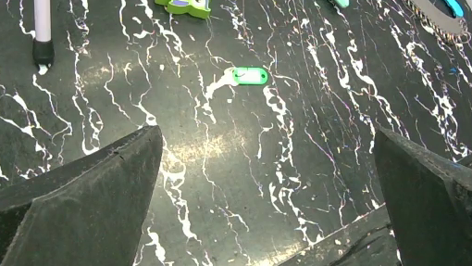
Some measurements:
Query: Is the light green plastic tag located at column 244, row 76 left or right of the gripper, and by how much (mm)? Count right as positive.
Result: -34
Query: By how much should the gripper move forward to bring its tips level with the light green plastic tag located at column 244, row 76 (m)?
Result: 0.236
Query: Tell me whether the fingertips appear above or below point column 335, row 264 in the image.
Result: above
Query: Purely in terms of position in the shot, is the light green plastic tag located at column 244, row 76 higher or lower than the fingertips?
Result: higher
